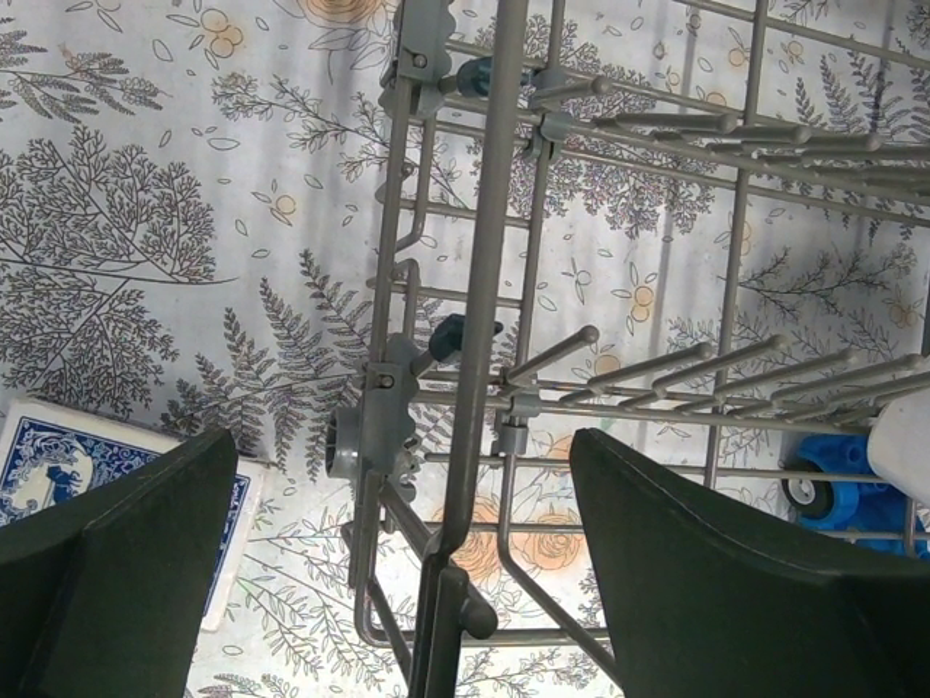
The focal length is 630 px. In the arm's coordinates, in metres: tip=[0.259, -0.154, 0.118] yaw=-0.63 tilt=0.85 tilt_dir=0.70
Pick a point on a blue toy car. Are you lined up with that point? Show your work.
Blue toy car: pixel (834, 505)
Spot straight below the gripper: (388, 421)
Offset right in the picture: about 0.223 m
Offset up in the picture: about -0.058 m
Picture right, in the arm's axes = (cos(yaw), sin(yaw)) = (cos(-0.63), sin(-0.63)) = (0.808, -0.589)
Picture up, in the arm's axes = (-sin(yaw), cos(yaw)) = (0.589, 0.808)
Move = offset right * picture right + offset up * picture up = 0.223 * (0.808, -0.589) + (-0.058) * (0.589, 0.808) = (0.146, -0.178) m
New position = tip + move = (0.259, -0.154) + (0.146, -0.178) = (0.405, -0.332) m
Length of the move = sqrt(0.146^2 + (-0.178)^2) = 0.230 m
Lined up (within 0.02 m)? 0.230 >= 0.02, so no
